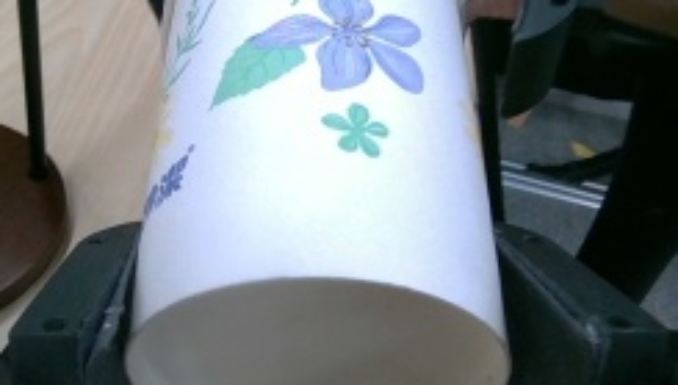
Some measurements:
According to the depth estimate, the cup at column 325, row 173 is 6.8 cm from the camera.
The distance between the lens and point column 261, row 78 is 7.7 cm.
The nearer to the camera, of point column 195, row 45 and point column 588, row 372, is point column 588, row 372.
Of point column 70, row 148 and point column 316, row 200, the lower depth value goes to point column 316, row 200.
